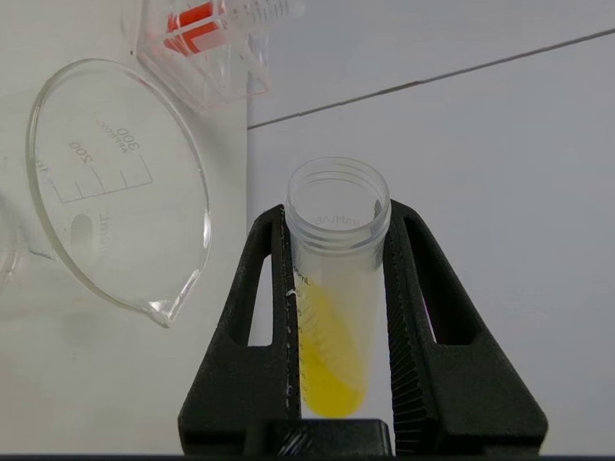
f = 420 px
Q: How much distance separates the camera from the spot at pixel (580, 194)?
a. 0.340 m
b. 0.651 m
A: a
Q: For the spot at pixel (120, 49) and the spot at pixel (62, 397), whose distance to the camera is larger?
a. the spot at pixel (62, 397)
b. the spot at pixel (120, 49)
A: b
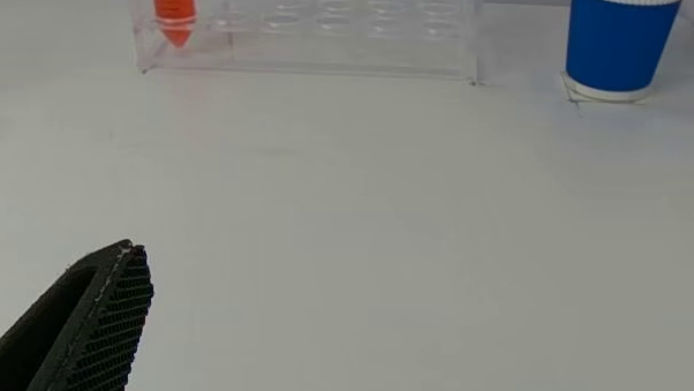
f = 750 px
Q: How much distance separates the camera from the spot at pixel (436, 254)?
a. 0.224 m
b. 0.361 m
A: b
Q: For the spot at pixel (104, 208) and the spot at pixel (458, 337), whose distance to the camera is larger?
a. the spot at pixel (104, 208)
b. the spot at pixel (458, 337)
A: a
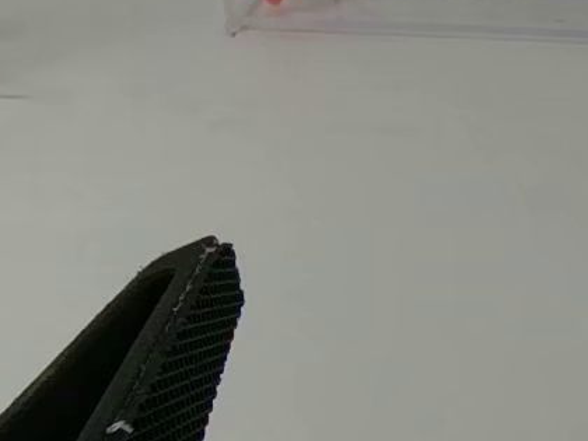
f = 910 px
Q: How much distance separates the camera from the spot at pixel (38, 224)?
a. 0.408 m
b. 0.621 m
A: a
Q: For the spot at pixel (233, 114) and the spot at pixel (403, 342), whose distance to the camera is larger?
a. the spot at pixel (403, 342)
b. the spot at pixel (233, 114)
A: b
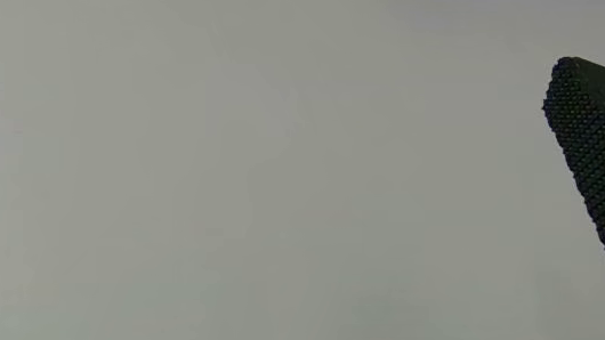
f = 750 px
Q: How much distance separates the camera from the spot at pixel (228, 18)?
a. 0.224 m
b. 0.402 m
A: b
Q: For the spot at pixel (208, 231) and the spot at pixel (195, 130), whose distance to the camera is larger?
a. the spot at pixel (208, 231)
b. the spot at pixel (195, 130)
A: b
